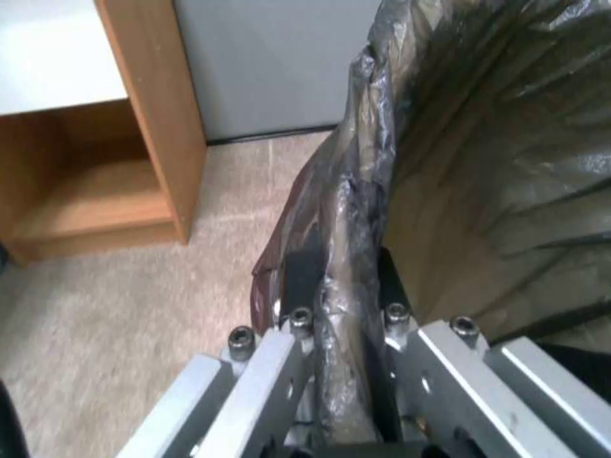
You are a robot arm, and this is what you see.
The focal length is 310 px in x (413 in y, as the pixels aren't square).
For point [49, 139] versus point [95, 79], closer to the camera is point [95, 79].
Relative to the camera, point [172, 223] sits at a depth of 72.2 cm.
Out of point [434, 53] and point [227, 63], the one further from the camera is point [227, 63].
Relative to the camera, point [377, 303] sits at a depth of 10.4 cm.
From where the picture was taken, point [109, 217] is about 71.6 cm away.
